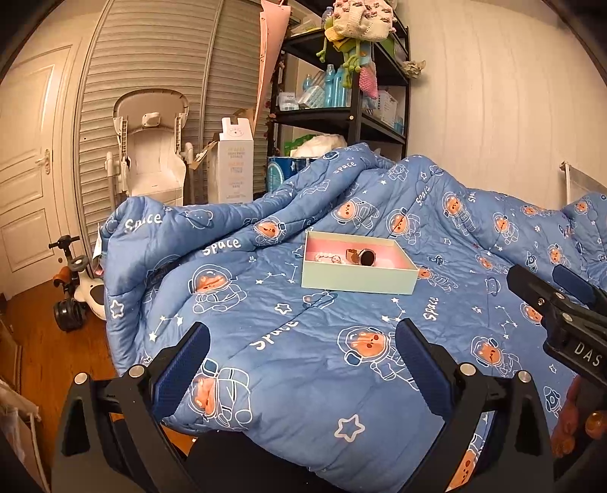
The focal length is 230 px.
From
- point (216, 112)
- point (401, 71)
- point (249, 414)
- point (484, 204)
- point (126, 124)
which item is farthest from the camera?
point (216, 112)

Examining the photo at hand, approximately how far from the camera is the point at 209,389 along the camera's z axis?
7.78 inches

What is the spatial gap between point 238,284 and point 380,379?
0.239m

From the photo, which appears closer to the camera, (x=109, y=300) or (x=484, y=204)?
(x=109, y=300)

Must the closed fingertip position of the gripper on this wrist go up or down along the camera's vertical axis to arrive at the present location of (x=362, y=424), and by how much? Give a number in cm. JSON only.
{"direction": "down", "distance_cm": 11.3}

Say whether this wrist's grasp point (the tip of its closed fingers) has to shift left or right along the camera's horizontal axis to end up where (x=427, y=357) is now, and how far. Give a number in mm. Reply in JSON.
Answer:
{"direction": "right", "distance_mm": 49}

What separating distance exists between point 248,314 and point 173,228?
0.189 meters

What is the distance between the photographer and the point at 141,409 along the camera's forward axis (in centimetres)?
4.4

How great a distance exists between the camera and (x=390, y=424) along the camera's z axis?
0.156 meters

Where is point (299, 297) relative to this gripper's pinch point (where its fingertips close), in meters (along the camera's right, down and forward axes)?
(-0.006, 0.028, 0.216)

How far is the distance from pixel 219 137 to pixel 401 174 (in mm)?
534

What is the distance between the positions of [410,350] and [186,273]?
12.78 inches

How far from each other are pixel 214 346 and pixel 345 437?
0.167m

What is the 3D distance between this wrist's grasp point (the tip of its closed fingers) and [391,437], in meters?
0.145

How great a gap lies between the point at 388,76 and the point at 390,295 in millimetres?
1478

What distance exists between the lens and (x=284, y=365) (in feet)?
0.719

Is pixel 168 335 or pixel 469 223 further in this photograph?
pixel 469 223

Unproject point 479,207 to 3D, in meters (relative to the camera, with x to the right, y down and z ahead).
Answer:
(0.544, -0.148, 0.556)

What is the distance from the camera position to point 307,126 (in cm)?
111.7

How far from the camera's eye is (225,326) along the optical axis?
0.854ft

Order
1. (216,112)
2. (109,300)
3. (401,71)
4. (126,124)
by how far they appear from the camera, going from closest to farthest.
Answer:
1. (109,300)
2. (126,124)
3. (401,71)
4. (216,112)

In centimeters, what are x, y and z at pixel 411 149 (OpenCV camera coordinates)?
(74.1, -71.9, 134.6)

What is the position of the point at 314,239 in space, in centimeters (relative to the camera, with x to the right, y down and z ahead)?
(2.4, -3.4, 50.0)

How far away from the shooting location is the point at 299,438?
15.6cm

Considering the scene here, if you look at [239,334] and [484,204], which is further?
[484,204]

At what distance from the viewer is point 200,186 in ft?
4.446

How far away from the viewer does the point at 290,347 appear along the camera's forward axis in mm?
248
